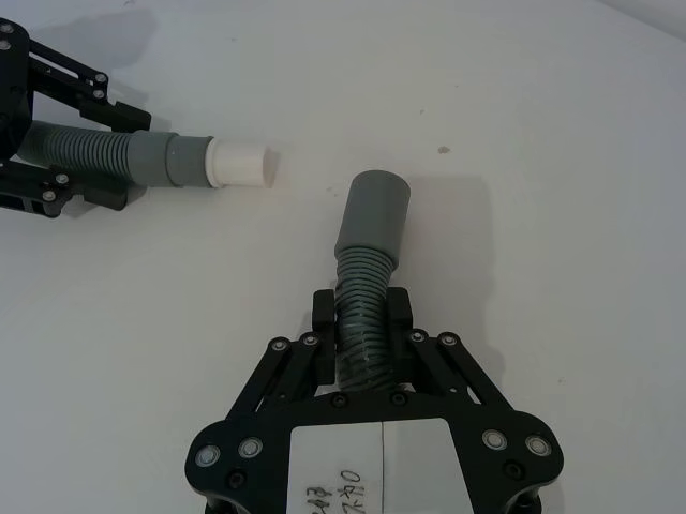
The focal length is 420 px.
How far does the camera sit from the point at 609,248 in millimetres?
160

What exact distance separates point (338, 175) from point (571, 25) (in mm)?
140

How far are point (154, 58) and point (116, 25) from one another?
4.5 centimetres

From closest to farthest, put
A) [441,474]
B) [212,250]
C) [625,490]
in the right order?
[441,474] < [625,490] < [212,250]

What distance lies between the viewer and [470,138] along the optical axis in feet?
0.613

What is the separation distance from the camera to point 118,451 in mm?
153

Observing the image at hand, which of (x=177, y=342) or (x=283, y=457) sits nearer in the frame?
(x=283, y=457)

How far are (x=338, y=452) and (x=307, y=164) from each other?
0.424ft

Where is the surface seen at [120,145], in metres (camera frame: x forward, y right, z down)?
(0.180, -0.097, -0.048)

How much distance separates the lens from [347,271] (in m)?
0.167

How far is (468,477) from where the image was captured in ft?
0.306

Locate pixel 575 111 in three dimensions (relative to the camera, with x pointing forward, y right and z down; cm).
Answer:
(18.6, 10.2, -6.5)

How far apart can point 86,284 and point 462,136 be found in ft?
0.584

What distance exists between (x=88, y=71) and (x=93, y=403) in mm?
144

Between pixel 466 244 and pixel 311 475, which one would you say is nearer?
pixel 311 475

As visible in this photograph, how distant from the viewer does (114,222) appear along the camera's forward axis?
19.3cm

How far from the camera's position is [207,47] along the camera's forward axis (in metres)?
0.232

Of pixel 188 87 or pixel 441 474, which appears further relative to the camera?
pixel 188 87

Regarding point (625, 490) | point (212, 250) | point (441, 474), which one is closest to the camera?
point (441, 474)

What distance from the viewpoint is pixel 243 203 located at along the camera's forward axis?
188mm

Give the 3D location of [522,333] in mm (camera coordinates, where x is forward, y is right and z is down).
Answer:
(151, 64, 28)

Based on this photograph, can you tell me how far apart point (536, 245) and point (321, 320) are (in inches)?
3.48

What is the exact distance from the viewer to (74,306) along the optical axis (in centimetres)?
17.8
